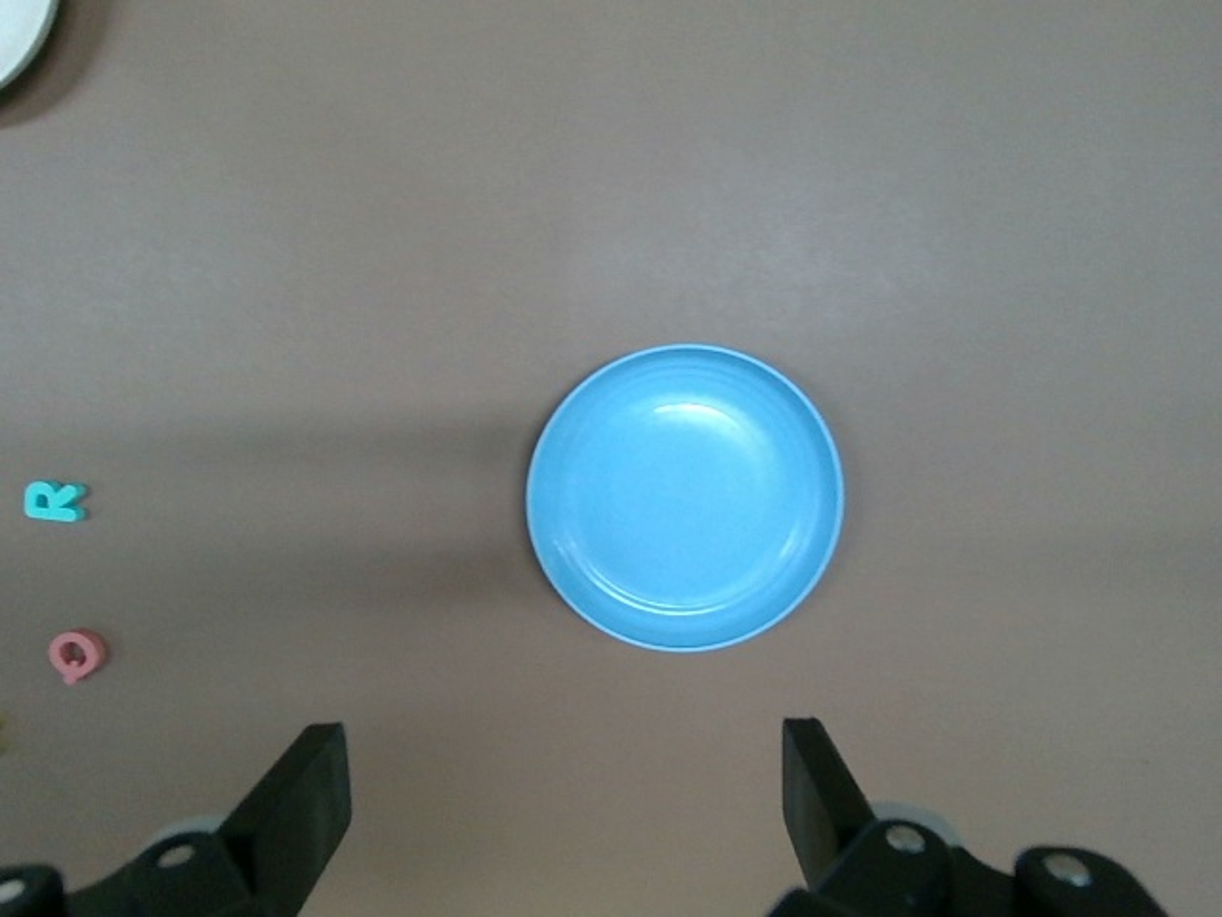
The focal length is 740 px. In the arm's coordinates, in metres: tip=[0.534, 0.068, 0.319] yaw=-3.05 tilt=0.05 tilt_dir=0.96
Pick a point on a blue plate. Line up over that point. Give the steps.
Blue plate: pixel (684, 486)
Spot straight below the gripper: (610, 477)
Error right in the picture ≈ 0.049 m
Error up in the picture ≈ -0.006 m
Picture right, in the arm's axes = (cos(yaw), sin(yaw)) = (cos(-3.05), sin(-3.05)) = (-0.996, -0.091)
Picture up, in the arm's axes = (-sin(yaw), cos(yaw)) = (0.091, -0.996)
Move = error right × picture right + error up × picture up = 0.049 × (-0.996, -0.091) + (-0.006) × (0.091, -0.996) = (-0.049, 0.002) m
New position = tip + move = (0.534, 0.068) + (-0.049, 0.002) = (0.485, 0.070) m
Length of the move = √((-0.049)² + 0.002²) = 0.049 m
Lined up before the move (within 0.02 m)? 0.049 ≥ 0.02, so no
